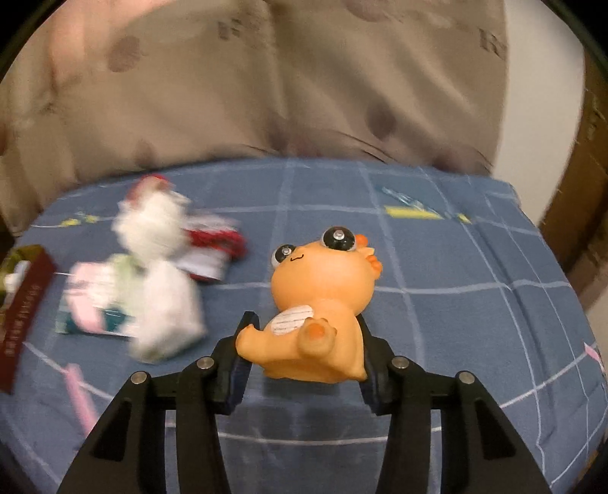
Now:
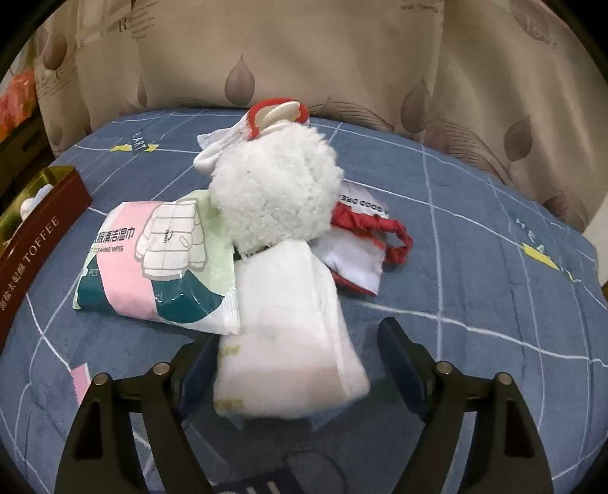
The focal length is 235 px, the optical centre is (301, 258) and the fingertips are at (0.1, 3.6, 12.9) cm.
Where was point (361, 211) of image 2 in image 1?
[210, 231]
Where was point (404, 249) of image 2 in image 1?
[239, 248]
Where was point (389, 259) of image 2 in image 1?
[231, 256]
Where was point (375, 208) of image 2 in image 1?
[223, 225]
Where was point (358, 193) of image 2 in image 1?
[211, 219]
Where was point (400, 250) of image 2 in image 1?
[236, 249]
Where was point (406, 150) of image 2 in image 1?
[270, 168]
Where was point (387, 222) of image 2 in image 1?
[224, 235]
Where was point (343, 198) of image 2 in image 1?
[200, 226]
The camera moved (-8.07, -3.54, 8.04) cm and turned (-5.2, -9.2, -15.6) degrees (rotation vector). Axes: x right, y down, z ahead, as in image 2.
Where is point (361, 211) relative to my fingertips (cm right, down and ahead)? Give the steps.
In image 1: (210, 231)
Lens distortion: too large to triangulate
Depth by eye ≈ 14.7 cm
Right of the camera ≈ 3.9 cm
Down from the camera ≈ -3.0 cm
From the fingertips = (right, down, depth) - fingertips = (3.9, -3.0, 14.7) - (0.1, 3.6, 12.9) = (3.8, -6.6, 1.8) cm
Is that point where the fingertips would close? no
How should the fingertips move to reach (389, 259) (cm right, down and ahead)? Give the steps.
In image 1: (231, 256)
Lens distortion: too large to triangulate
Depth by eye ≈ 13.9 cm
Right of the camera ≈ 5.5 cm
Down from the camera ≈ 0.1 cm
From the fingertips = (right, down, depth) - fingertips = (5.5, 0.1, 13.9) - (0.1, 3.6, 12.9) = (5.4, -3.5, 1.0) cm
Is that point where the fingertips would close? no
